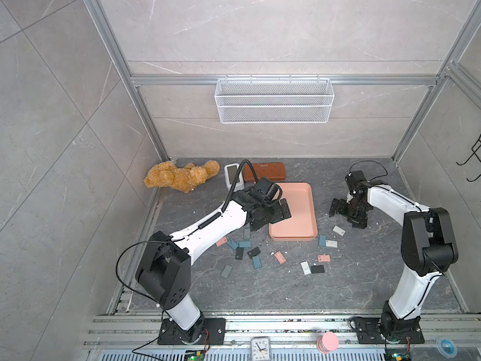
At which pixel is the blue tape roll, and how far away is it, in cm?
(446, 347), 73.4 cm
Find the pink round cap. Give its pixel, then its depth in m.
(328, 341), 0.655 m
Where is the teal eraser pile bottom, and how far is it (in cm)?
(257, 262), 88.9 cm
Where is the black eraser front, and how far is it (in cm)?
(314, 268), 88.7 cm
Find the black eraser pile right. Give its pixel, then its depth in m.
(254, 252), 0.921 m
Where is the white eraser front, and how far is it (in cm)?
(305, 265), 88.1 cm
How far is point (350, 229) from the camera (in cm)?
98.5
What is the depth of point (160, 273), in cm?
47.2
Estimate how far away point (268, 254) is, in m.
0.918
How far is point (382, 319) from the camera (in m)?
0.692
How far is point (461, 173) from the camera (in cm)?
86.4
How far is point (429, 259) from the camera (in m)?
0.510
